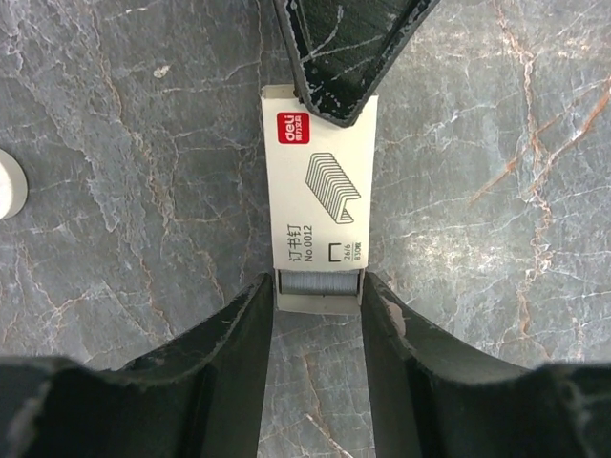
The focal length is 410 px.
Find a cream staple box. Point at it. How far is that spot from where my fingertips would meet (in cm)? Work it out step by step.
Where the fingertips would meet: at (315, 281), depth ≈ 14.9 cm
Cream staple box: at (318, 153), depth ≈ 11.1 cm
Ahead = object depth − fingertip depth = 11.1 − 14.9 = -3.8 cm
Right of the fingertips ≈ 0.1 cm
Down from the fingertips ≈ -3.9 cm
Total distance = √(ahead² + right² + down²) = √((-3.8)² + 0.1² + (-3.9)²) = 5.4 cm
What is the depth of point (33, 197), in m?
0.149
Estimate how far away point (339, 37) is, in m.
0.088
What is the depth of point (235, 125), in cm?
13.9
